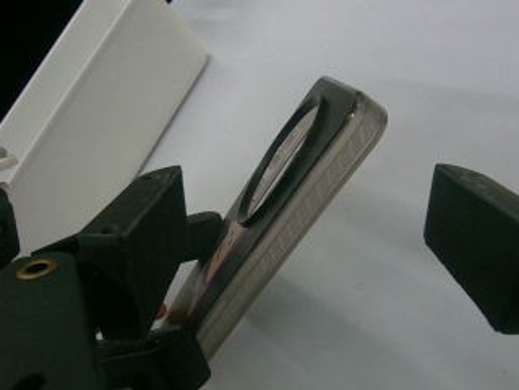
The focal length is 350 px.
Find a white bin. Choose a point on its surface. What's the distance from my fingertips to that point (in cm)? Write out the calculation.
Where the fingertips would meet: pixel (309, 222), depth: about 11.2 cm
White bin: pixel (101, 104), depth: about 30.1 cm
Ahead = object depth - fingertip depth = 30.1 - 11.2 = 18.9 cm
Right of the fingertips: about -16.3 cm
Down from the fingertips: about -8.6 cm
Straight-line distance = sqrt(ahead^2 + right^2 + down^2) = sqrt(18.9^2 + (-16.3)^2 + (-8.6)^2) = 26.4 cm
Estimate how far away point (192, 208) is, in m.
0.301
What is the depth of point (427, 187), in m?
0.201
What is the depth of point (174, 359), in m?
0.093
